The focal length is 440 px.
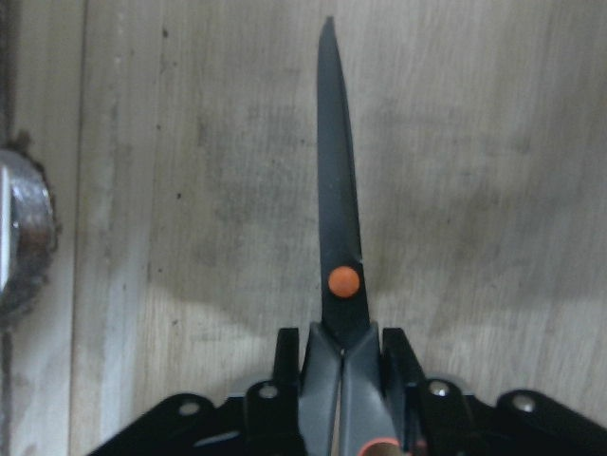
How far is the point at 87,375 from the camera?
0.123 metres

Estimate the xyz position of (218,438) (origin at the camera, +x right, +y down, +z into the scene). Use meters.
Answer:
(-0.021, 0.050, 0.105)

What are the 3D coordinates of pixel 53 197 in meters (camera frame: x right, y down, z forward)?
(-0.061, -0.007, 0.106)

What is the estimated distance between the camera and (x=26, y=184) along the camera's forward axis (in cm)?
10.0

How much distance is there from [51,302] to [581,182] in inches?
6.90

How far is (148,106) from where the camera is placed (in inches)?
5.50

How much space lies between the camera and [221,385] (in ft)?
0.529

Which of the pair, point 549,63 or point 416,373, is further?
point 549,63

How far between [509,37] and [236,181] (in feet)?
0.354

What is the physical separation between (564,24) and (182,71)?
134 mm

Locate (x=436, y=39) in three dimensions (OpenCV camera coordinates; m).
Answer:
(0.045, -0.065, 0.151)

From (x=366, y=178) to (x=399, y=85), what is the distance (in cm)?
3.4

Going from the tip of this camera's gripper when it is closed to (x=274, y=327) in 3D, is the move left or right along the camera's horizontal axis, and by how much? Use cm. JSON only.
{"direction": "left", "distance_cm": 2.4}

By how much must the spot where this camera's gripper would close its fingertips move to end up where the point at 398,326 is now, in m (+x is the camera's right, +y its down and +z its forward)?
(0.022, -0.022, 0.000)

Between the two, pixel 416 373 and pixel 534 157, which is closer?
pixel 416 373

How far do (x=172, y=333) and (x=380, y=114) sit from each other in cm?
10.8

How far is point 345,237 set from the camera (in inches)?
5.60

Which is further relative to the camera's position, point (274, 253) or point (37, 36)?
point (274, 253)

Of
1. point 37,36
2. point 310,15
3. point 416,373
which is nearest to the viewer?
point 37,36

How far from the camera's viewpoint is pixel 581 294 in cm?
16.5

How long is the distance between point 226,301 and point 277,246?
2.7 centimetres

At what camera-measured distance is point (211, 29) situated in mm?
148

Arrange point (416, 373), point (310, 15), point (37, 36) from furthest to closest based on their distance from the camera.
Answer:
1. point (310, 15)
2. point (416, 373)
3. point (37, 36)

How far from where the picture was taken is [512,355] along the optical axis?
0.542 ft

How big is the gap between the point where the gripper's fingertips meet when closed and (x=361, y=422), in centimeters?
1.9

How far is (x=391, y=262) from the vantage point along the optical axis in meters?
0.158
